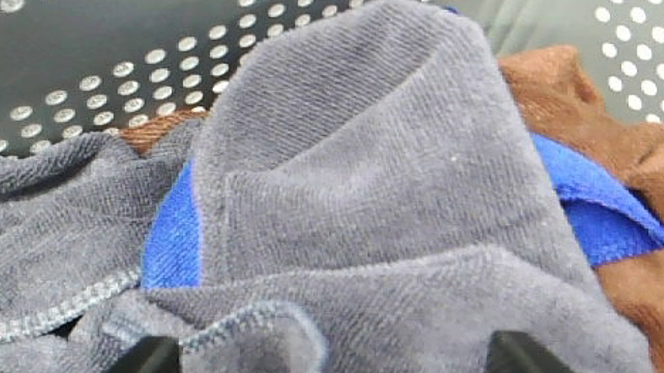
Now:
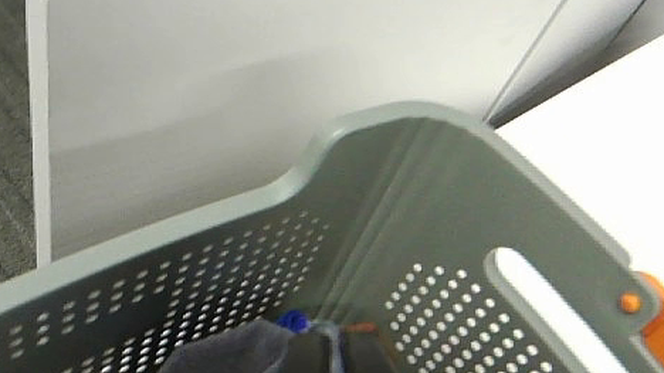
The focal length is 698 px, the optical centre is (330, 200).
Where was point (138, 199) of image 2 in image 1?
out of view
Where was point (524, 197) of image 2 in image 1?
out of view
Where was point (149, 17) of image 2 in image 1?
out of view
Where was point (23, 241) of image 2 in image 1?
hidden
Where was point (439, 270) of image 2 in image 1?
out of view
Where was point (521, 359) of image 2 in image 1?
out of view
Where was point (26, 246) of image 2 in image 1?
hidden
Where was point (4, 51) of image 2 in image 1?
out of view
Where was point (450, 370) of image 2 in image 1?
out of view
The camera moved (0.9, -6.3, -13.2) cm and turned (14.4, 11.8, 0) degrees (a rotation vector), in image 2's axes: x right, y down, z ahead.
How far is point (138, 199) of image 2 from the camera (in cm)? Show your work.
In image 1: out of view, so can't triangulate
Depth by eye ≈ 44.7 cm
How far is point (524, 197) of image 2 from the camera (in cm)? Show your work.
In image 1: out of view, so can't triangulate
Depth by eye ≈ 32.6 cm
